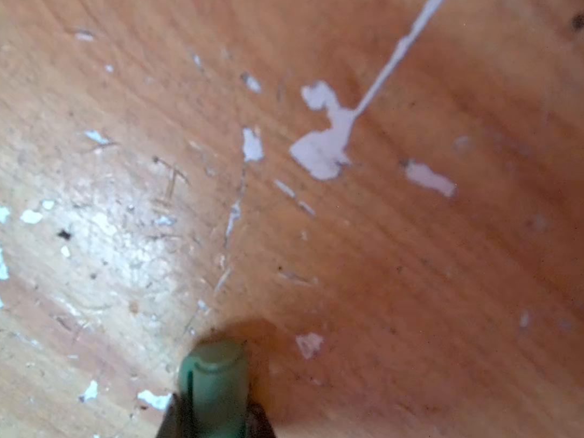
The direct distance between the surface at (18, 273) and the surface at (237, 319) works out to 5.7 cm.
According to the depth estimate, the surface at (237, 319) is 8.7 cm from the camera.
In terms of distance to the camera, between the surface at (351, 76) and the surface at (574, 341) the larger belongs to the surface at (574, 341).
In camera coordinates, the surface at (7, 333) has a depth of 8.6 cm.
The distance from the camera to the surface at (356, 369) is 9.2 cm.
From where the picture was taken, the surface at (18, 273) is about 8.0 cm away.
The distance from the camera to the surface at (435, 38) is 6.8 cm.
